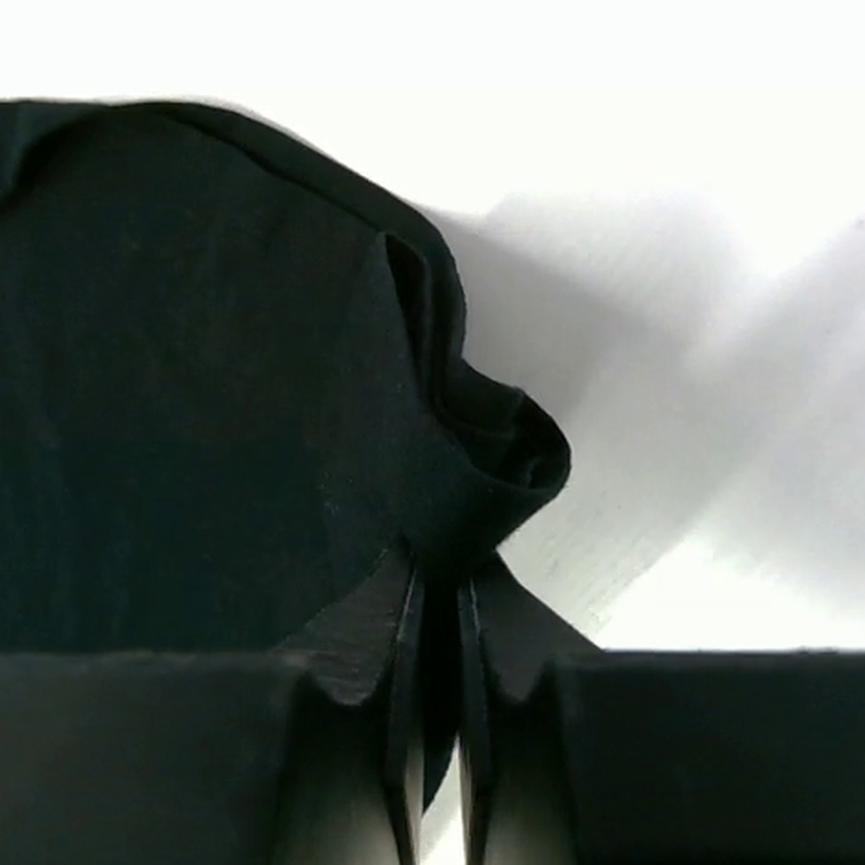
> left/right distance from the fingertips to the black cloth t-shirt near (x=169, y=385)
[millimeters] Answer in JSON. Positive means right.
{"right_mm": -76}
> how far is the black cloth t-shirt in front of gripper along the direction its pointing
[millimeters] Answer in JSON.
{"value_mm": 62}
